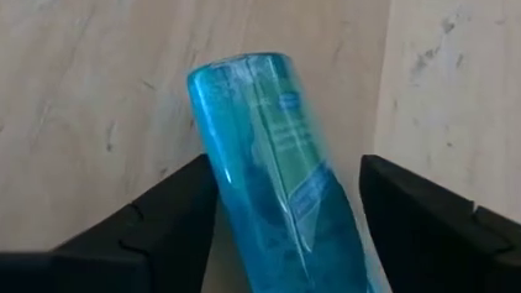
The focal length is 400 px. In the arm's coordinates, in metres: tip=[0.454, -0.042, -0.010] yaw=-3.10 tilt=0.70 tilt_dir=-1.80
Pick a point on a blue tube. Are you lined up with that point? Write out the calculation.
Blue tube: at (277, 162)
Where the gripper would land if lowered vertically: (287, 171)
Error right in the image ≈ -0.010 m
Error up in the image ≈ -0.003 m
Image right, in the arm's axes = (cos(yaw), sin(yaw)) = (cos(-3.10), sin(-3.10)) = (-0.999, -0.042)
Image up, in the arm's axes = (-sin(yaw), cos(yaw)) = (0.042, -0.999)
Move = error right × image right + error up × image up = -0.010 × (-0.999, -0.042) + (-0.003) × (0.042, -0.999) = (0.010, 0.003) m
Target = tip + move = (0.454, -0.042) + (0.010, 0.003) = (0.464, -0.039) m
Length of the move = √(0.010² + 0.003²) = 0.010 m
Lined up (within 0.02 m)? 0.010 < 0.02, so yes
